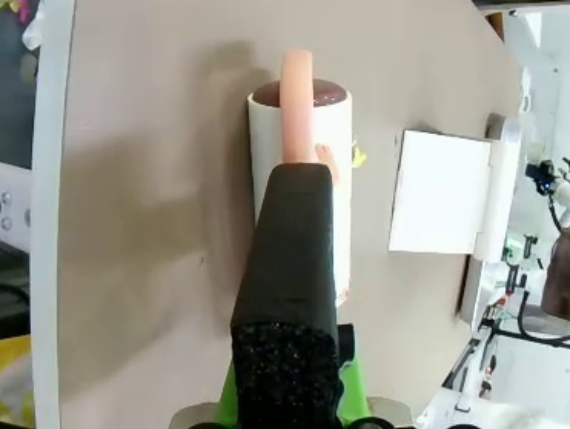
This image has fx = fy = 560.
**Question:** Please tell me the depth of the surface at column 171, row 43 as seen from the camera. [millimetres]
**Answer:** 197 millimetres

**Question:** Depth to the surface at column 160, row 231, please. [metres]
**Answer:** 0.213 metres

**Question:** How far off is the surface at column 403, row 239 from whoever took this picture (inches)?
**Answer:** 18.4 inches

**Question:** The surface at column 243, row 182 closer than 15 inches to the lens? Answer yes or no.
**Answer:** yes

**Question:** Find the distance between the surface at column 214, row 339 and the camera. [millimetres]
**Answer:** 261 millimetres

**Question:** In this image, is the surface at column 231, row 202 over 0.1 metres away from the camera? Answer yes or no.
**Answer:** yes

